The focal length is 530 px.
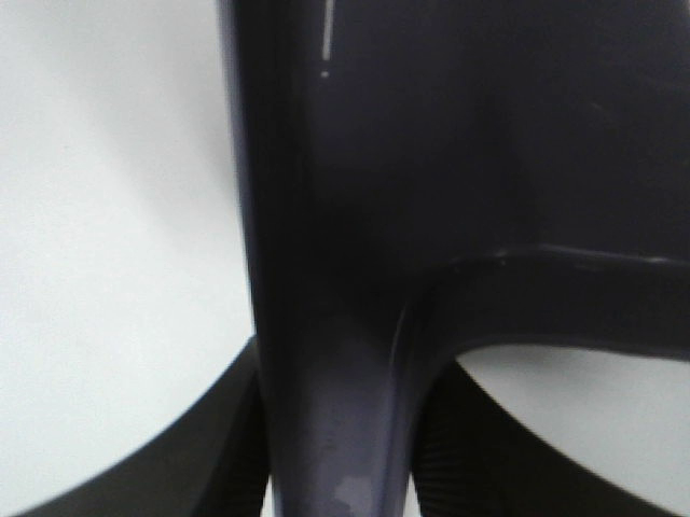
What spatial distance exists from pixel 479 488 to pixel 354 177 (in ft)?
0.210

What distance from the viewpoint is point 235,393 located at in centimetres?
9.0

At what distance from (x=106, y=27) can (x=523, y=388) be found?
0.411ft

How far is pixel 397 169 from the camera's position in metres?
0.110

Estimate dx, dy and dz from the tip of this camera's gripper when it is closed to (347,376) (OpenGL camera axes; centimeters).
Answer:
(0.1, -0.3, -0.9)

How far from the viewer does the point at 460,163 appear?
10.8 centimetres

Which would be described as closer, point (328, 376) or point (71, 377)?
point (328, 376)

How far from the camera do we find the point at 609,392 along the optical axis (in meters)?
0.127

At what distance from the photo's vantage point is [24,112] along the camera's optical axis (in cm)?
12.8

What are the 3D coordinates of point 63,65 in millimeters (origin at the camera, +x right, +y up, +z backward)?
(-61, 37, -117)

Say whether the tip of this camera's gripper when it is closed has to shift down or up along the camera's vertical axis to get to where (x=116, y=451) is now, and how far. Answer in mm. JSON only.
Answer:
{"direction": "down", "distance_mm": 54}

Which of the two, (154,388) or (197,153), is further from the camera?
(154,388)

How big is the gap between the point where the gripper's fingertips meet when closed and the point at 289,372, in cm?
1.7

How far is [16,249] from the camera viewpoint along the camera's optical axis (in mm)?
160

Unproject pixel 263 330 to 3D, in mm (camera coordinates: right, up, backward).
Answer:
(-20, -24, -133)

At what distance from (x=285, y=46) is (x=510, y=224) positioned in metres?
0.058

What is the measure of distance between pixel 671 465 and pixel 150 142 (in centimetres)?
15.0

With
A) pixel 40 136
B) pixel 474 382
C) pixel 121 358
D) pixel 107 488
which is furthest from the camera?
pixel 121 358

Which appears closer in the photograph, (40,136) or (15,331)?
(40,136)

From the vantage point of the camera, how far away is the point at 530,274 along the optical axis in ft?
0.382

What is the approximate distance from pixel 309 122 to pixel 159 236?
2.19 inches

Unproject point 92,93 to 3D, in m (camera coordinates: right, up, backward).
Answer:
(-0.055, 0.031, -0.119)

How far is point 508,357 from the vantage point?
13.0 centimetres

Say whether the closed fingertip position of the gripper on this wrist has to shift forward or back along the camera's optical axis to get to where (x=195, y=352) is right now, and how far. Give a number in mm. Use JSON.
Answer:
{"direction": "forward", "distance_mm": 40}

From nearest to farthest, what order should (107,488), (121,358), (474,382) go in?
(107,488), (474,382), (121,358)

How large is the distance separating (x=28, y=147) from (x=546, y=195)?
0.404 feet

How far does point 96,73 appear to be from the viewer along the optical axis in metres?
0.116
